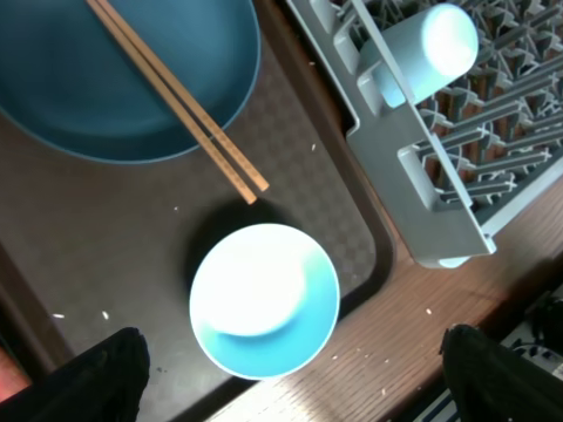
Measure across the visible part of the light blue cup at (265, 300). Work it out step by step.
Real size ≈ 12.1 cm
Endpoints: (265, 224), (265, 378)
Size in pixels = 378 - 224 = 154 px
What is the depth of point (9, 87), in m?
0.27
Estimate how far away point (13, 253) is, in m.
0.28
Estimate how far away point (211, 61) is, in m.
0.33
